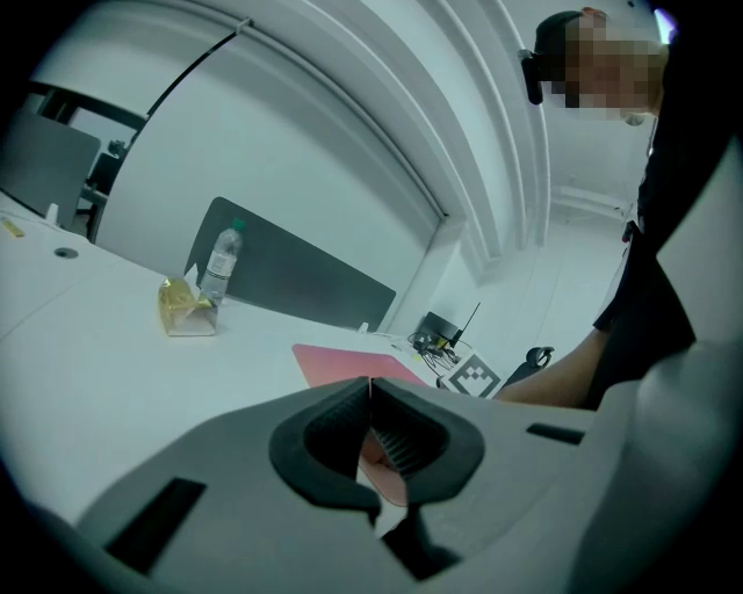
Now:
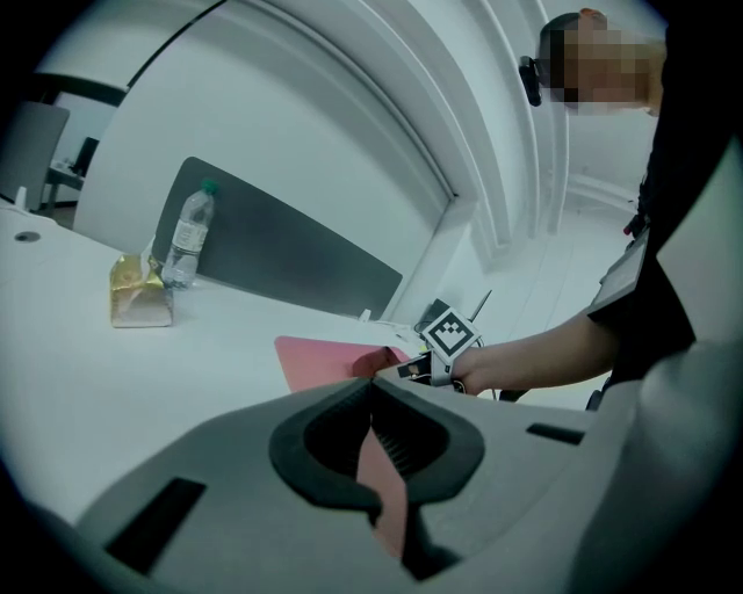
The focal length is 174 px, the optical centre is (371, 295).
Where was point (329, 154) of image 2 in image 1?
[330, 187]
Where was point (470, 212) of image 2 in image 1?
[460, 231]
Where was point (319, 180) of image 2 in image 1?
[322, 210]
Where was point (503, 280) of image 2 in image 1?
[495, 291]
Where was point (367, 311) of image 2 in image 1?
[365, 324]
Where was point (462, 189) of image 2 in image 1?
[451, 209]
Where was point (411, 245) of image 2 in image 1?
[405, 263]
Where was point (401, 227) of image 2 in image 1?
[395, 248]
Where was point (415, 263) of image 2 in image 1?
[408, 280]
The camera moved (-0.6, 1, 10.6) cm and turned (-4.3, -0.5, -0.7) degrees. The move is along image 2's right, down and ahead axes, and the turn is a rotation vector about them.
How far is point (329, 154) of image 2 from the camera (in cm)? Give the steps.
In image 1: (330, 187)
Lens distortion: too large to triangulate
Depth by eye: about 60.2 cm
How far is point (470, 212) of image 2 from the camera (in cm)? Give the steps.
In image 1: (460, 231)
Lens distortion: too large to triangulate
Depth by eye: about 110.6 cm
